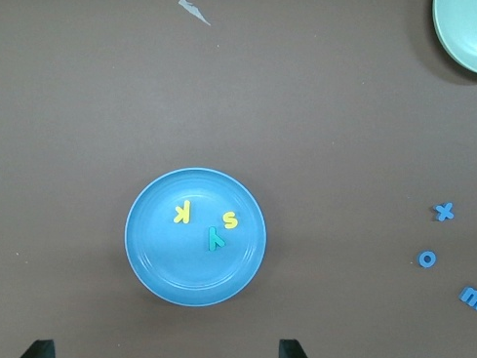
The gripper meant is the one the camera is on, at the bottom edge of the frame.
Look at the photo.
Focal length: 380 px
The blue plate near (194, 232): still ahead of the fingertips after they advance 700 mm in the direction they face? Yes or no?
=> no
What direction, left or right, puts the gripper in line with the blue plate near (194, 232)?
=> right
